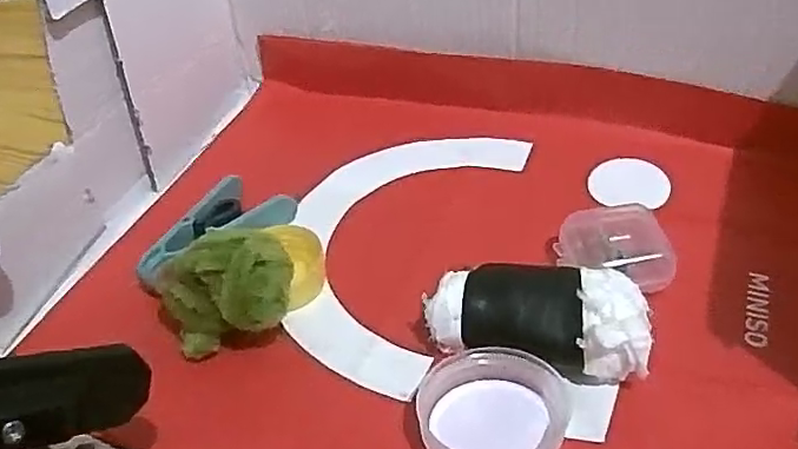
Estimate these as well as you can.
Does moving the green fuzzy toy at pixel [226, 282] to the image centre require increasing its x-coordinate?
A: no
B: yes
B: yes
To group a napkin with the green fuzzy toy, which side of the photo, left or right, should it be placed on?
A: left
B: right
A: left
